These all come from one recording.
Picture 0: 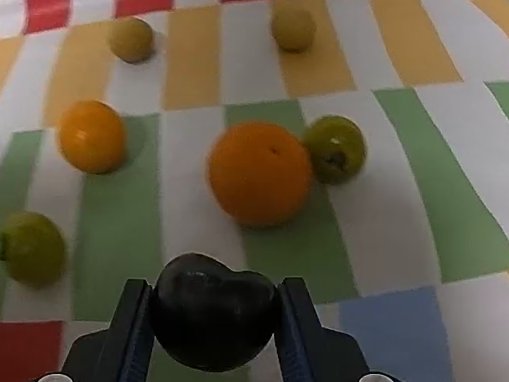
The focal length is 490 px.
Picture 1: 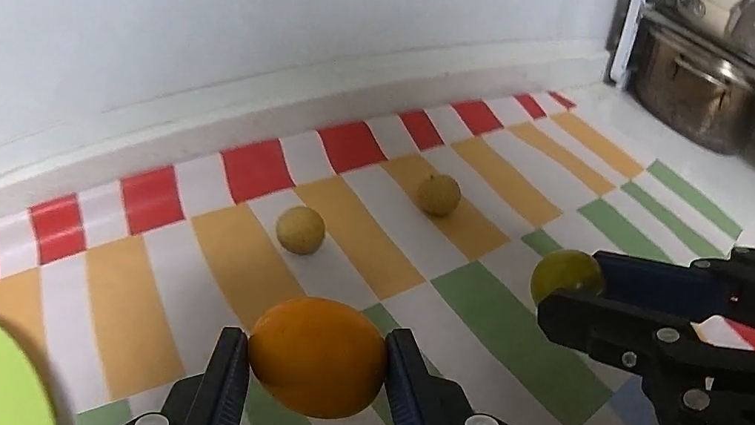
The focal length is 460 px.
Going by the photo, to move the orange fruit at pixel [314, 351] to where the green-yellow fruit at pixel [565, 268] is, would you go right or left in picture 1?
right
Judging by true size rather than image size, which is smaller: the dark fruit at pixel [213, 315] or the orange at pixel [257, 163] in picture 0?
dark fruit
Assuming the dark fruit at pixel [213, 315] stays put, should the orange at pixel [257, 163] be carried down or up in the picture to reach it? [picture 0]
down
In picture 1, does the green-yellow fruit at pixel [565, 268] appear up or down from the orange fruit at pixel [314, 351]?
up
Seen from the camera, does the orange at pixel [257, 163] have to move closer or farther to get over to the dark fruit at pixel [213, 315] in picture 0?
closer
